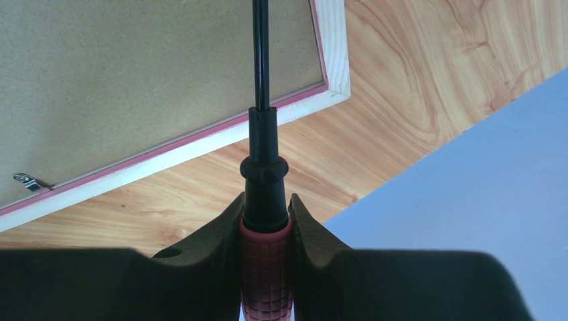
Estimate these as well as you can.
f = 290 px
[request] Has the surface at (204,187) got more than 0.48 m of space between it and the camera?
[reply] Nope.
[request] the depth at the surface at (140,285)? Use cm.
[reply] It's about 3 cm away.
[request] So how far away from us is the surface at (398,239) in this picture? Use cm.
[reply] 35 cm, roughly.
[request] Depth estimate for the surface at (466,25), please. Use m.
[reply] About 0.19 m from the camera.
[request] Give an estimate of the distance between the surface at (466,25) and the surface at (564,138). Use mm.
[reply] Somewhere around 188 mm.
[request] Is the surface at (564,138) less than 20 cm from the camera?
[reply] Nope.
